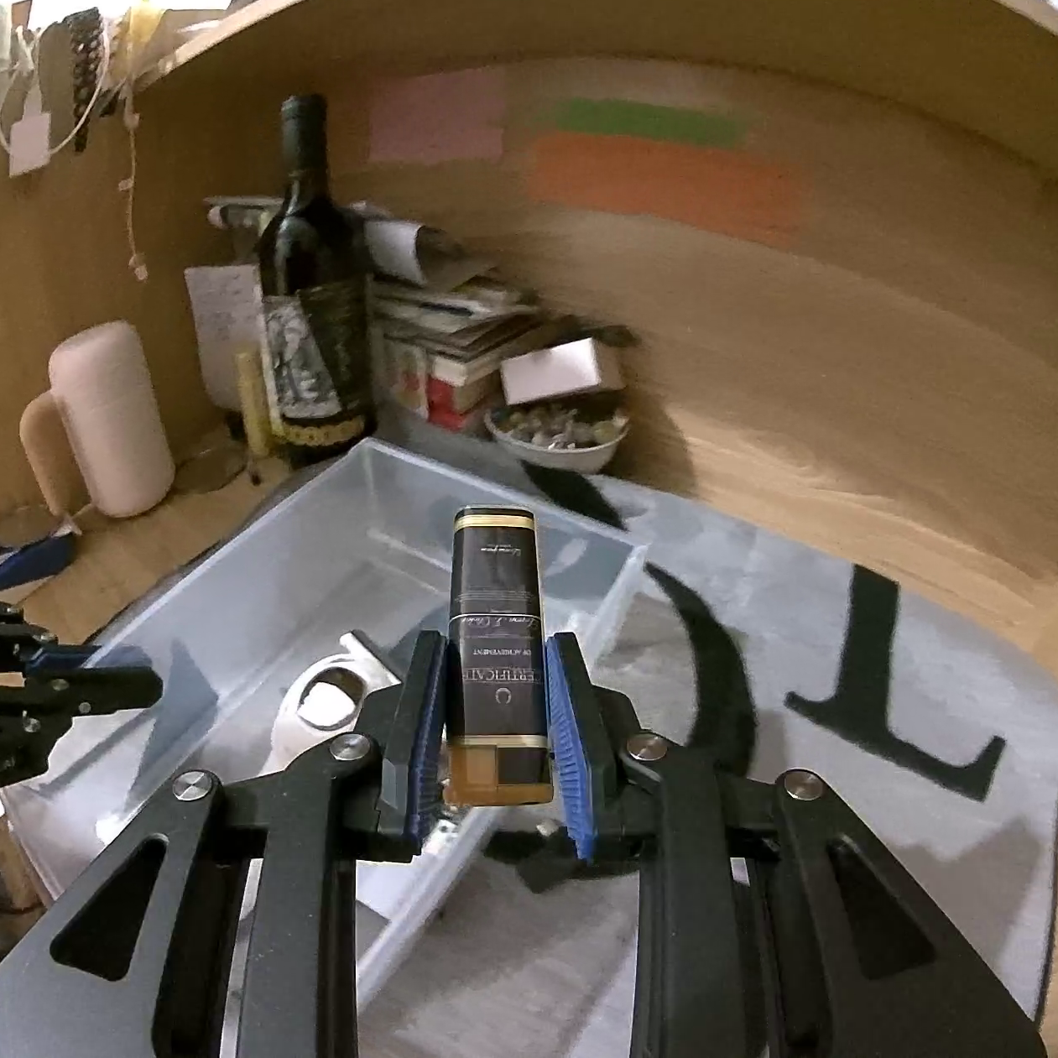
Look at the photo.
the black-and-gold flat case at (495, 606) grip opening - 0.8 inches.
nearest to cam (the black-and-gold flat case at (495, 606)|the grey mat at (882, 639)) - The black-and-gold flat case.
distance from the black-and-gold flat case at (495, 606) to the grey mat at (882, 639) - 11.6 inches.
